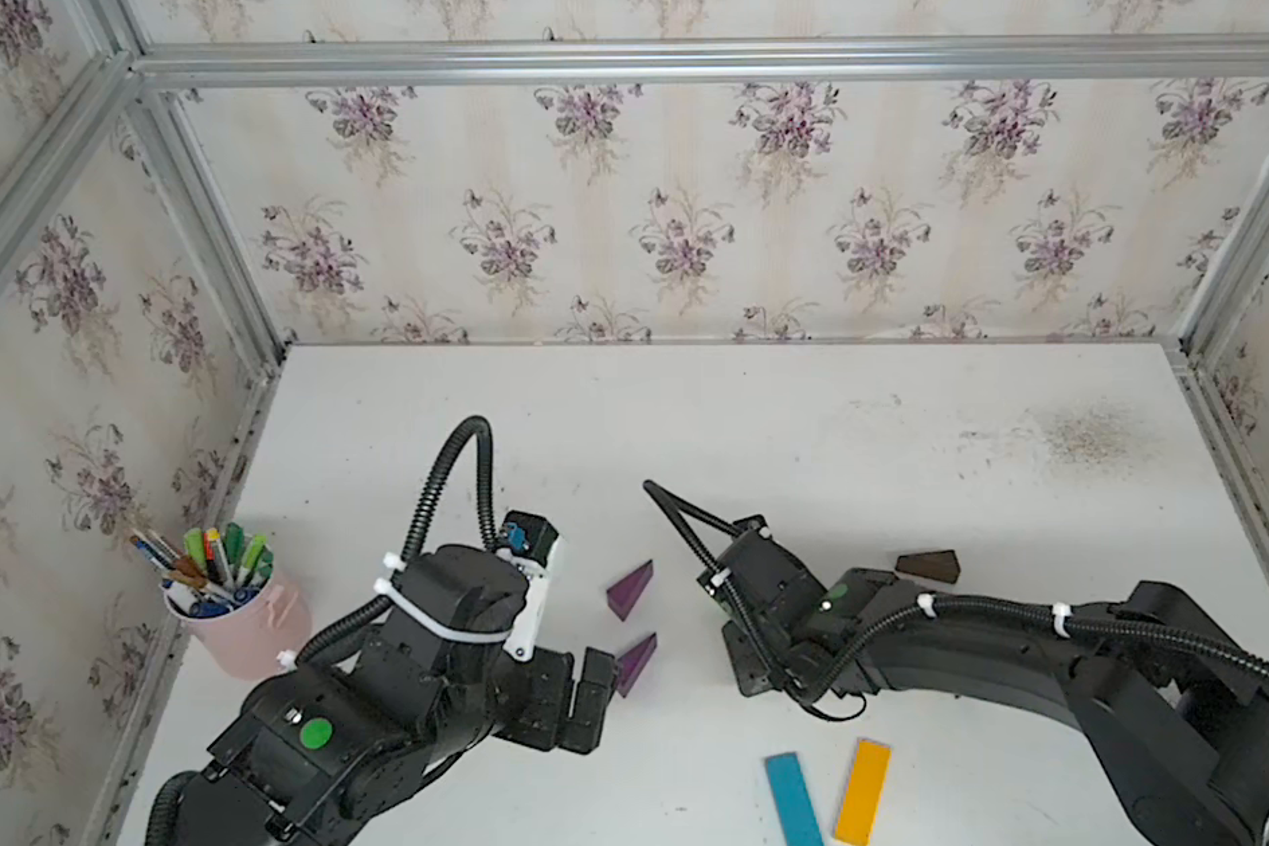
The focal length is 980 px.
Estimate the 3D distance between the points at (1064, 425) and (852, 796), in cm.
52.5
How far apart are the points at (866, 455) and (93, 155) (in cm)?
81.1
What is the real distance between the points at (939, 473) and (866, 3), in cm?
49.9
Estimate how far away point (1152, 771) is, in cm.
49.2
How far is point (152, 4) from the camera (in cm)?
92.4
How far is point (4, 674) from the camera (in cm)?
80.6
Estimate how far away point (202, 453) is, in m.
1.114
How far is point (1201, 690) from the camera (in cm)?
53.3
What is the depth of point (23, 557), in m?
0.826
